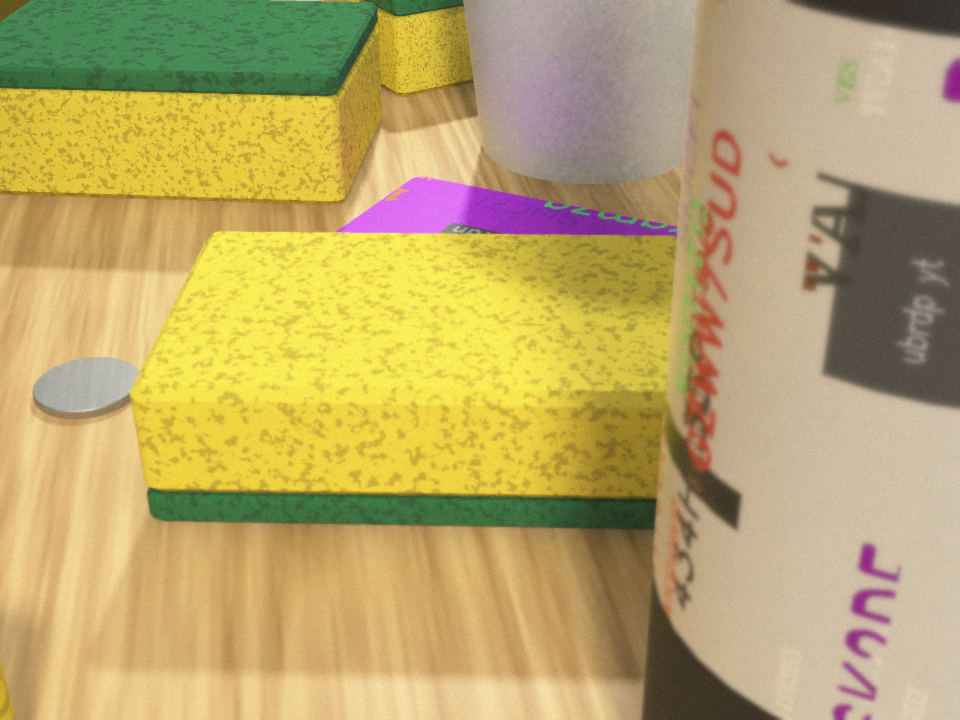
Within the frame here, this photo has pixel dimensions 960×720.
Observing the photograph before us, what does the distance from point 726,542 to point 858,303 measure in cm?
3.4

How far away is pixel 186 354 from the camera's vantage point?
0.765 ft

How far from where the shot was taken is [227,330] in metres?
0.24

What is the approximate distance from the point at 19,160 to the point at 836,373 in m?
0.29

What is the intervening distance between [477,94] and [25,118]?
0.12 metres

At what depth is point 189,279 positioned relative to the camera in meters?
0.26

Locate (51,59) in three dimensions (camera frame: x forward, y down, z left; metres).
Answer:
(0.351, -0.080, 0.114)

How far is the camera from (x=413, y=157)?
388mm

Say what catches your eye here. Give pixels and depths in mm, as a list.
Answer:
- sponge [411,381]: 225 mm

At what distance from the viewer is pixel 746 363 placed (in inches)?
5.03

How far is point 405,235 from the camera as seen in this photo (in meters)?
0.28

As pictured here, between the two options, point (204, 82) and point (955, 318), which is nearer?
point (955, 318)

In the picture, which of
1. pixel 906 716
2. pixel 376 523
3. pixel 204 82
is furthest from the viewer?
pixel 204 82

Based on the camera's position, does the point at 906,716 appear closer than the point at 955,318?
No

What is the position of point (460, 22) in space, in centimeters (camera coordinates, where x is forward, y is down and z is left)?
(43.0, -11.0, 0.6)

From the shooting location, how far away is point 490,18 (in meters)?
0.35

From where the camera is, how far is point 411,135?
1.323ft

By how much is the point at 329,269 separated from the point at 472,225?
0.09 meters
